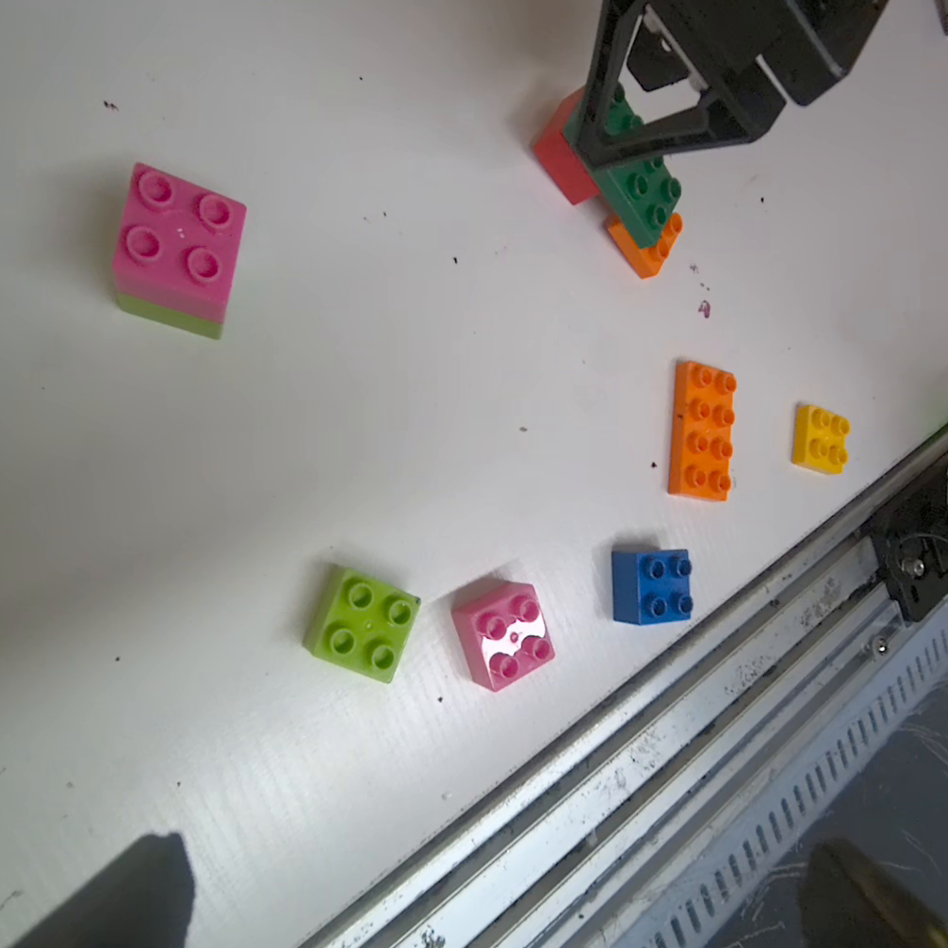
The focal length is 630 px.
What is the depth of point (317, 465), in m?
0.24
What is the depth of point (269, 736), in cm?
22.9
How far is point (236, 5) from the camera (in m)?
0.23
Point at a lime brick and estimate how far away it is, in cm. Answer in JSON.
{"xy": [364, 626], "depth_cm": 22.8}
